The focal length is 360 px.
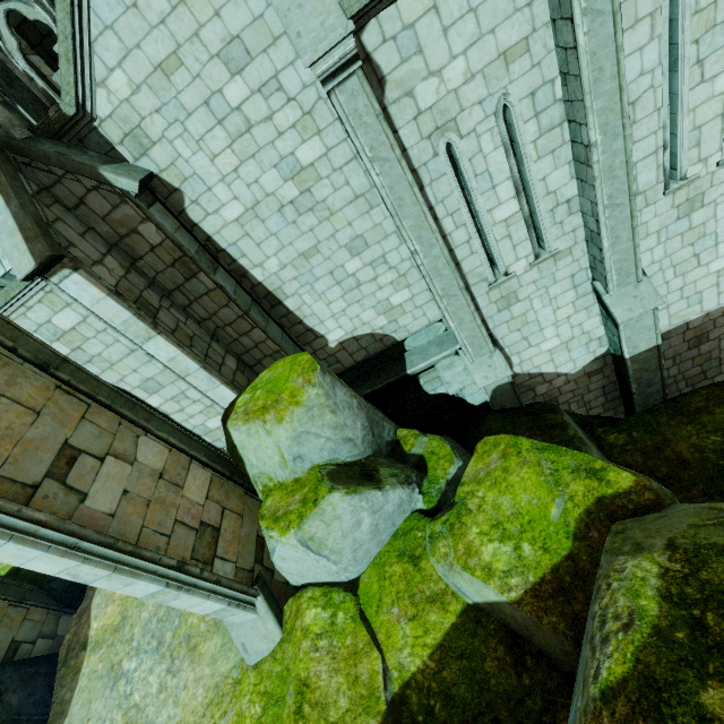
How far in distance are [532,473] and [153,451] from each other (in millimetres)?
5267

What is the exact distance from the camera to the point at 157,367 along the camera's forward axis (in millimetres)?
7578

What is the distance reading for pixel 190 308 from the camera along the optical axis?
7.55 meters

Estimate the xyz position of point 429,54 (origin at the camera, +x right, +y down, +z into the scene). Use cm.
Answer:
(95, -432, 509)

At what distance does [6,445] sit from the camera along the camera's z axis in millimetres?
3744

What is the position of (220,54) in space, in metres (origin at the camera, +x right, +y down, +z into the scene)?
(-2.20, -4.76, 5.61)

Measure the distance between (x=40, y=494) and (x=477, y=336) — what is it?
735 cm

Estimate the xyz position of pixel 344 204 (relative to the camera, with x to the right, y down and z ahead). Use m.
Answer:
(-0.35, -3.15, 7.23)

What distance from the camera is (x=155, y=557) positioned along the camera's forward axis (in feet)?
14.6

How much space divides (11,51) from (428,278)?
7142 mm

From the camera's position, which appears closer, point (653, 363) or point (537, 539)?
point (537, 539)

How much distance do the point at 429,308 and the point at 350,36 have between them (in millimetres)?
5709

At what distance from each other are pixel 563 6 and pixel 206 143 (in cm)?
561

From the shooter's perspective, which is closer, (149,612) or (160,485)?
(160,485)

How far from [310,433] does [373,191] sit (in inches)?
190

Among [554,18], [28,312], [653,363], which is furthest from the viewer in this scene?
[653,363]

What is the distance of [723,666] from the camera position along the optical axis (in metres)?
2.39

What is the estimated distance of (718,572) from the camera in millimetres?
2863

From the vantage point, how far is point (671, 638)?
8.62ft

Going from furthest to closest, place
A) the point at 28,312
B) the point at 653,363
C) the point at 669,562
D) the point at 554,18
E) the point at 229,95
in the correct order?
the point at 653,363 → the point at 28,312 → the point at 229,95 → the point at 554,18 → the point at 669,562

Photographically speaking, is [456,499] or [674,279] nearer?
[456,499]

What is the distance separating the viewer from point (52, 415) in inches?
168

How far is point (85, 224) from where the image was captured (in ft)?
20.4
